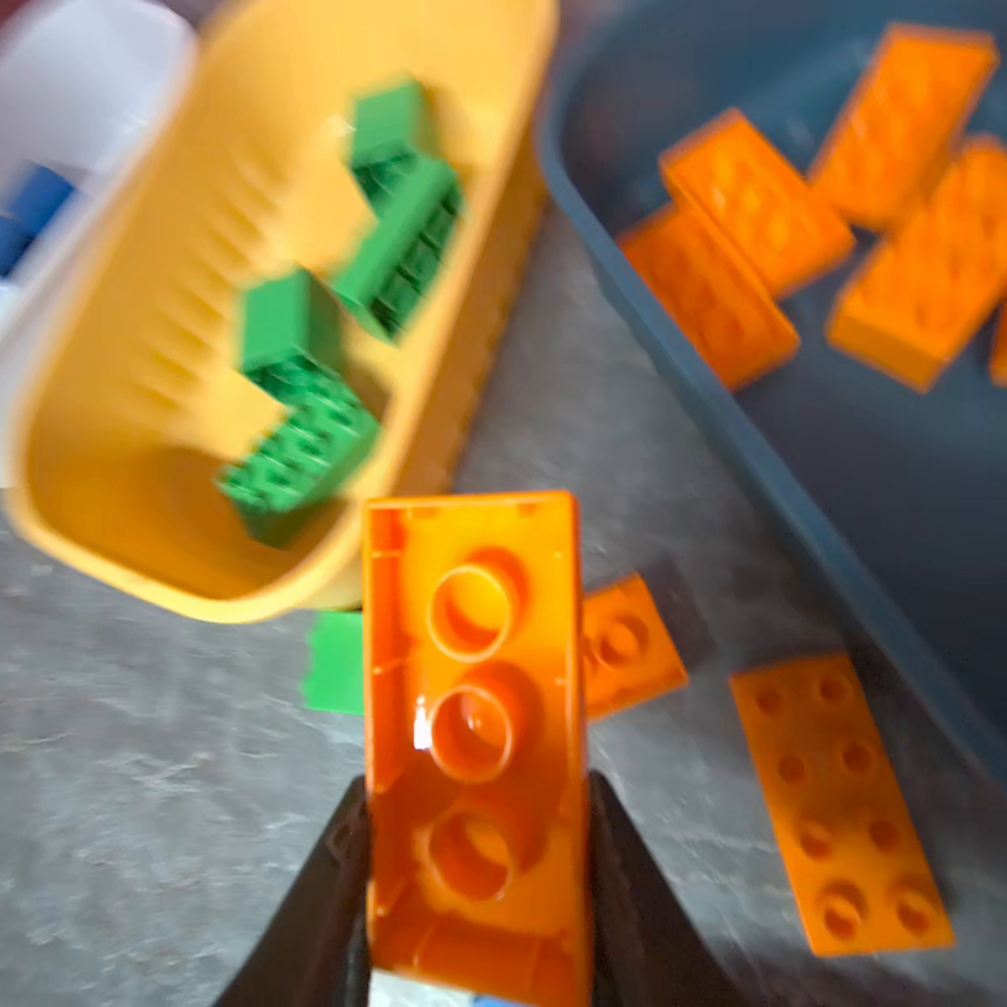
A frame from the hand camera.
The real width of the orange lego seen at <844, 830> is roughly 3.2 cm.
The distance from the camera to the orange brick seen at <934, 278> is 16.5 cm.
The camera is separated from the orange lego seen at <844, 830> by 14.4 cm.
